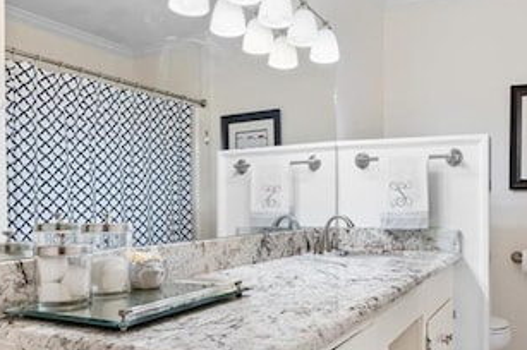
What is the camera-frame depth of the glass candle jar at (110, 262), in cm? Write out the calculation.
Edge pixels: (107, 221), (107, 294)
True size across the line of sight: about 16.4 cm
Size in the image = 294 - 221 = 73 px
Focal length: about 520 px
Distance from the camera = focal length * true size / size in the image = 520 * 16.4 / 73 = 116.8 cm
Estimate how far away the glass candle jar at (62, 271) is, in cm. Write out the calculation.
Edge pixels: (62, 244), (62, 305)
True size across the line of sight: about 11.7 cm
Size in the image = 305 - 244 = 61 px
Distance from the camera = focal length * true size / size in the image = 520 * 11.7 / 61 = 99.7 cm
